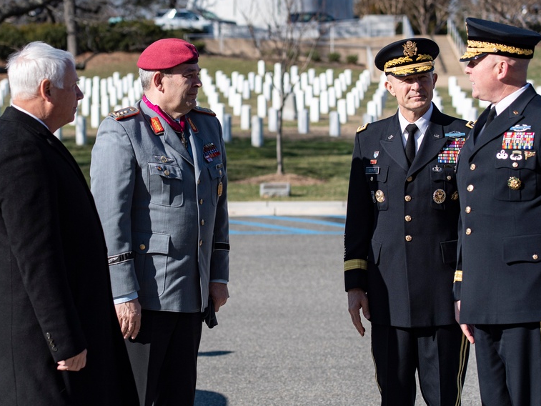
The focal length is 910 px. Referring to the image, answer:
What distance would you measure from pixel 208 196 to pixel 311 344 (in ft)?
9.77

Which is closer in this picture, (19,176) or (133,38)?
(19,176)

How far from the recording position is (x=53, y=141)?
3247 mm

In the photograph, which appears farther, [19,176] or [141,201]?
[141,201]

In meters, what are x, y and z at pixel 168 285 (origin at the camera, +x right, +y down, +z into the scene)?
(-0.44, 0.35, 3.89)

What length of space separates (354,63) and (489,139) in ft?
140

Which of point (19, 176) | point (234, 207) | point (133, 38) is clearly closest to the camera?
point (19, 176)

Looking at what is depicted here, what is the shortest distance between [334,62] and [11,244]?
43416 mm

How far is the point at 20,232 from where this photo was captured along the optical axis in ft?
9.99

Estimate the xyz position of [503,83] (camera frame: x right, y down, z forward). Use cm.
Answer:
(97, -49, 375)

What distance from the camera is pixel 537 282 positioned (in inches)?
143

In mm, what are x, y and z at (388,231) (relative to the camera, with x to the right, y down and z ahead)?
(541, 133, 4150)

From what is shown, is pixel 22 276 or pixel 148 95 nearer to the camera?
pixel 22 276

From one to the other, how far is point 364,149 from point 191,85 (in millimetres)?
887

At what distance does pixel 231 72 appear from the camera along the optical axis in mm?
41082

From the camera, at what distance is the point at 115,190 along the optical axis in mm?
3821

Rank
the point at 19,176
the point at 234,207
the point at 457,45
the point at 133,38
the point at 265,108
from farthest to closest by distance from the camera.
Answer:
the point at 457,45 > the point at 133,38 > the point at 265,108 > the point at 234,207 > the point at 19,176

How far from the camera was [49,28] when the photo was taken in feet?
156

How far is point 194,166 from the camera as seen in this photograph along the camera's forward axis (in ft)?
13.3

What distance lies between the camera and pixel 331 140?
23.5 m

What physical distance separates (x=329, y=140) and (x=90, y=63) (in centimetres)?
2449

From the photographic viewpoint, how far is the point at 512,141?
3.70 m

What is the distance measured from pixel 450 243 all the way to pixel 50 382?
75.0 inches
